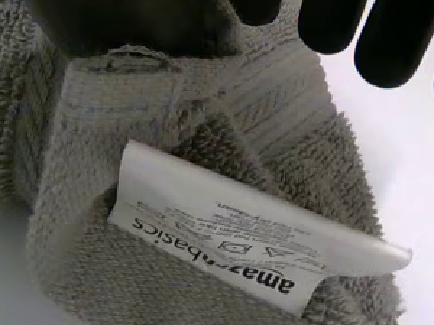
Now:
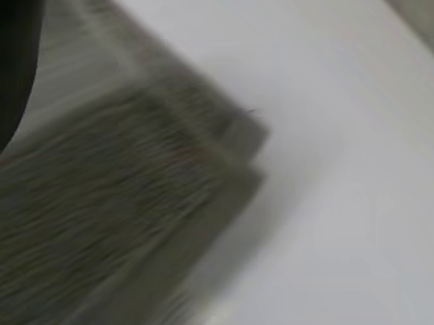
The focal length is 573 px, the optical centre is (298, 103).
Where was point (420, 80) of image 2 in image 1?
out of view
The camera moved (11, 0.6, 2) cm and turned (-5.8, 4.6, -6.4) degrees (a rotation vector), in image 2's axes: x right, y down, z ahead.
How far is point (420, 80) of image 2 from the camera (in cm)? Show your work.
Same point in image 1: out of view, so can't triangulate
Estimated depth ≈ 54.1 cm
